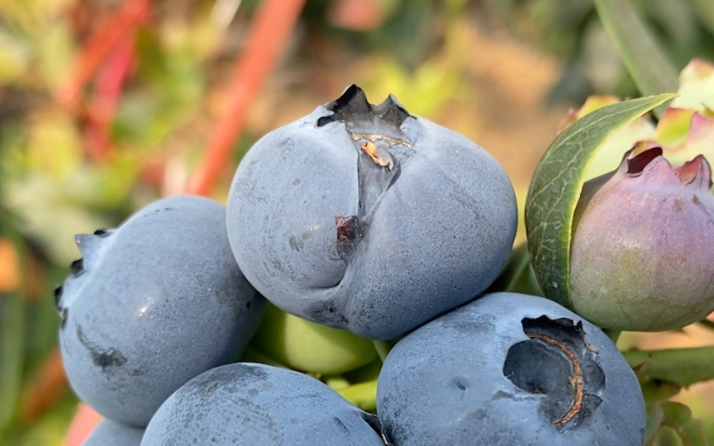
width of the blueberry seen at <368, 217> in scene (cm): 2
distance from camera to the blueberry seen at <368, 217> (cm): 6
